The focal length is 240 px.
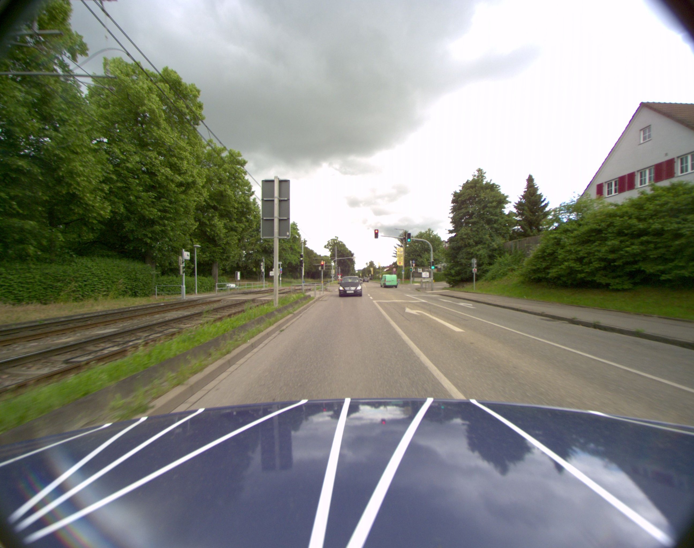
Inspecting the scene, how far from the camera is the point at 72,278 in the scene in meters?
11.5

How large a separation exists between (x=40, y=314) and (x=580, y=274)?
23421 mm

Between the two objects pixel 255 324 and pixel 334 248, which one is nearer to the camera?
pixel 255 324

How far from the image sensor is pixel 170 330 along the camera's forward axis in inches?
315

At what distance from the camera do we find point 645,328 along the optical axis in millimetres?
7135

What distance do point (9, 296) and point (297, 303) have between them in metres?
11.1

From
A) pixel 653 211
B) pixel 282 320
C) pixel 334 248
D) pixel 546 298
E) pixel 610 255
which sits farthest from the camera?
pixel 334 248

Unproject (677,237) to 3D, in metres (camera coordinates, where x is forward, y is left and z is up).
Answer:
(8.39, -11.34, 1.36)

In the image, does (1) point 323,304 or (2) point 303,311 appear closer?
(2) point 303,311

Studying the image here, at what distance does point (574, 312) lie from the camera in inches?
392

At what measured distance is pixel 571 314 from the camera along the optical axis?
32.0 feet

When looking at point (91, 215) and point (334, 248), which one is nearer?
point (91, 215)

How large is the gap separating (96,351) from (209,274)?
21.4 meters

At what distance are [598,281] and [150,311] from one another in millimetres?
21012

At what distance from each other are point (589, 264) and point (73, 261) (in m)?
24.9

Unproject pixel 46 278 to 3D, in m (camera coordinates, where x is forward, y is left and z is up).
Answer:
(10.67, 13.21, -0.07)

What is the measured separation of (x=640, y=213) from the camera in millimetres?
10706

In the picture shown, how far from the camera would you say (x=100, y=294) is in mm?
12713

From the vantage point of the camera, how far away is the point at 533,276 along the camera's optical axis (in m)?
14.4

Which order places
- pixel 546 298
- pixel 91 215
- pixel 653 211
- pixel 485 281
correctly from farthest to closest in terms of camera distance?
pixel 485 281
pixel 546 298
pixel 91 215
pixel 653 211

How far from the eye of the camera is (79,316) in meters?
9.84

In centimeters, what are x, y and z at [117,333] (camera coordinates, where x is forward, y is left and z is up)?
(747, 708, -175)

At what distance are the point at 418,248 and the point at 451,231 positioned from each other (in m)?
26.6
